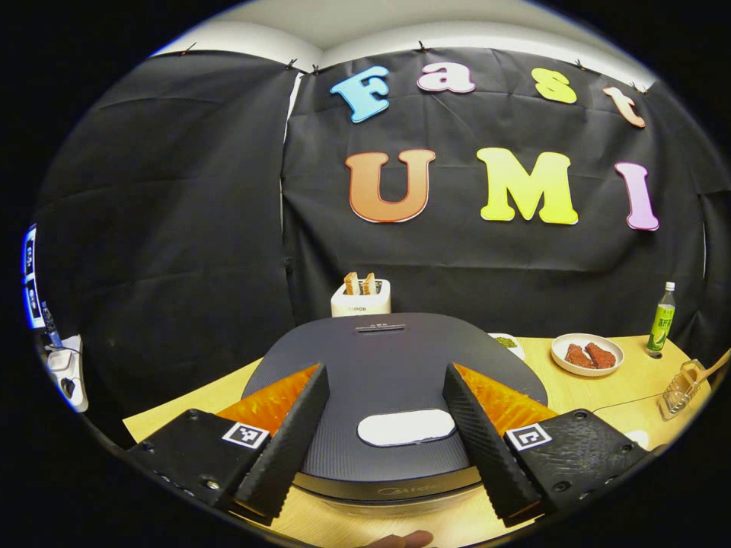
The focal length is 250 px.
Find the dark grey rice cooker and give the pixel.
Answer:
[382, 358]

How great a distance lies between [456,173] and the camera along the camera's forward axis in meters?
0.72

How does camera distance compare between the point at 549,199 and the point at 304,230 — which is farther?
the point at 304,230

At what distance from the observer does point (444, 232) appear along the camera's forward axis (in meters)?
0.76

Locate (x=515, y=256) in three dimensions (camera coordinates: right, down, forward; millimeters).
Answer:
(489, -70, 685)

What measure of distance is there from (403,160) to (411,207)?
20.4cm

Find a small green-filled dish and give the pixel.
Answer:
[507, 342]

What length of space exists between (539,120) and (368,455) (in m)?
1.06

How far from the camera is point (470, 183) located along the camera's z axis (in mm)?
706

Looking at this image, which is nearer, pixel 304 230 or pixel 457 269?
pixel 457 269

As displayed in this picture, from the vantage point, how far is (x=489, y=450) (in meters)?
0.06

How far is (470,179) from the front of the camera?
2.311ft

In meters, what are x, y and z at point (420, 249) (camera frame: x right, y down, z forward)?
(0.182, -0.094, 0.788)

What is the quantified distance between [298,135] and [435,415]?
116.8 cm

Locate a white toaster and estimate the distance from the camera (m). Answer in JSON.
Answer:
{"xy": [360, 297], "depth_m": 0.535}

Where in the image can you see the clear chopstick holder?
(680,390)

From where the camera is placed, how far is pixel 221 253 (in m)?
0.80

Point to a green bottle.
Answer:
[661, 318]

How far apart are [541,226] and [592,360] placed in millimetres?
516

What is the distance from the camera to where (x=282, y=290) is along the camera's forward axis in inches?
38.71

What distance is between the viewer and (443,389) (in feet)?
0.45

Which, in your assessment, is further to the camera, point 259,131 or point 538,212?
point 259,131
